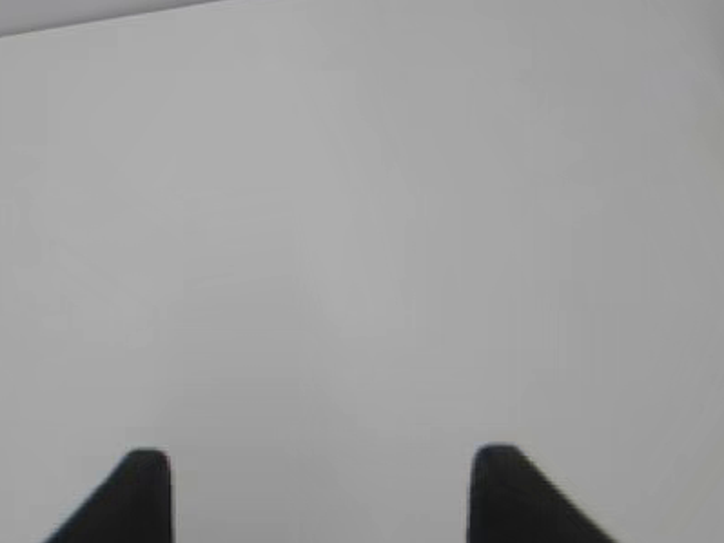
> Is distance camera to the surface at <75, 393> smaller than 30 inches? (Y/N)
Y
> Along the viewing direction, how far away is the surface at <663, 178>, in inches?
20.3 inches
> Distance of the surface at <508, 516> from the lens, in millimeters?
102 millimeters
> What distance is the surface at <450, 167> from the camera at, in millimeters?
537 millimeters
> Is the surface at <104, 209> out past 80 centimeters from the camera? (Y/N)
N
